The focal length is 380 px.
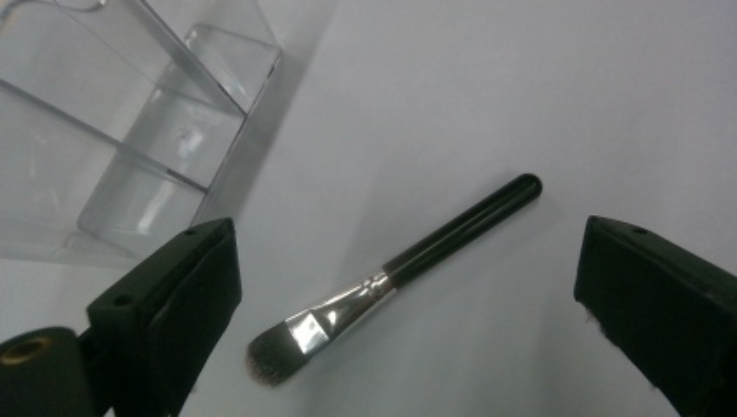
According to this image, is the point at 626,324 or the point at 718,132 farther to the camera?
the point at 718,132

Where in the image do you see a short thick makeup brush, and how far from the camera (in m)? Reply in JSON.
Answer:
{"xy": [395, 275], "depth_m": 0.156}

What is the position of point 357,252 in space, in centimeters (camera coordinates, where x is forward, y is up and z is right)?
(16.5, -1.9, -0.5)

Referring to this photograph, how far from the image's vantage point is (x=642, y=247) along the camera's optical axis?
0.244 ft

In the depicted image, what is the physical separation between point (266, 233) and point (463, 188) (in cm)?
9.1

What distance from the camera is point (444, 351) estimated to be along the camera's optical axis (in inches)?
6.01

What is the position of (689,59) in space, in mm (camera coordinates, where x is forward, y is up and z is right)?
(172, 68, 147)

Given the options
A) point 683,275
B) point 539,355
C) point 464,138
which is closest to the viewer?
point 683,275

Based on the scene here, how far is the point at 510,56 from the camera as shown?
0.180m

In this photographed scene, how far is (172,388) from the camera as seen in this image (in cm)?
6.6

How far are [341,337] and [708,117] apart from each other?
0.186 meters

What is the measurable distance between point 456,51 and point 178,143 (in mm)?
142

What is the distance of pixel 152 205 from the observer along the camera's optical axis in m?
0.174

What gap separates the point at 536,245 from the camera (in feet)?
0.521

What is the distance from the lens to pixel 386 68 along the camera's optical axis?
185 millimetres

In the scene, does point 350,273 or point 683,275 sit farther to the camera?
point 350,273

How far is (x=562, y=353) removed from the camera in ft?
0.486

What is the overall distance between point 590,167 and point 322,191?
119mm
